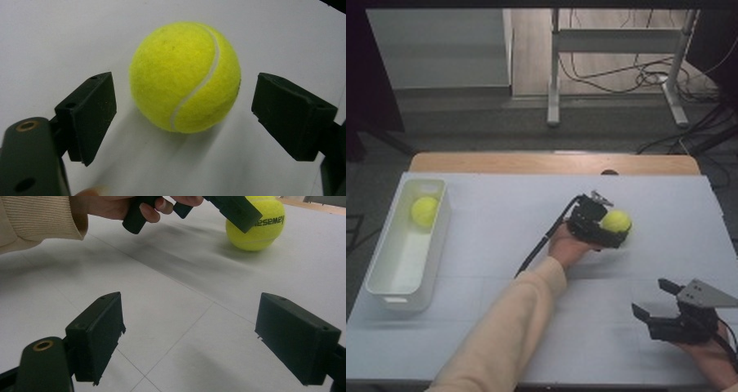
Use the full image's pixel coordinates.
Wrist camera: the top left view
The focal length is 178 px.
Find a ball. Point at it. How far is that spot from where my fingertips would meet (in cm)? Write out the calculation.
Where the fingertips would meet: at (180, 90), depth ≈ 10.8 cm
Ball: at (185, 77), depth ≈ 7.9 cm
Forward = object depth - fingertip depth = 7.9 - 10.8 = -2.9 cm
Right of the fingertips ≈ 0.1 cm
Down from the fingertips ≈ -0.5 cm
Total distance = √(forward² + right² + down²) = √((-2.9)² + 0.1² + (-0.5)²) = 2.9 cm
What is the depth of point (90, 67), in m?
0.139
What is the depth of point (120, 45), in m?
0.154
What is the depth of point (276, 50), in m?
0.187
